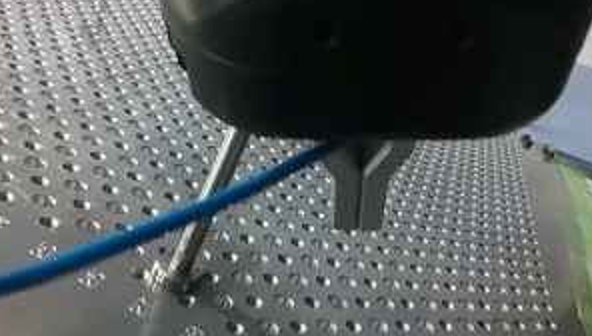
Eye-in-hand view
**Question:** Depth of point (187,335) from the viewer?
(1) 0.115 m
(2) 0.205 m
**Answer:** 2

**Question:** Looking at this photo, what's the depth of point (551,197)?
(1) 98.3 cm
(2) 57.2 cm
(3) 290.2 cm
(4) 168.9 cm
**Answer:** 2

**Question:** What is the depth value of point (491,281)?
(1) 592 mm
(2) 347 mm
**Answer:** 2

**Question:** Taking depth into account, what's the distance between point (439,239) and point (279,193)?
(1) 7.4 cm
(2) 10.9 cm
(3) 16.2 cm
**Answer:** 2

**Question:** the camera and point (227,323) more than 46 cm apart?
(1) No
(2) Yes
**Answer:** 1

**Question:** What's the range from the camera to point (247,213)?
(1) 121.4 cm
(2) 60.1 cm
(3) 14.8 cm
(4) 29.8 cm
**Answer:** 4

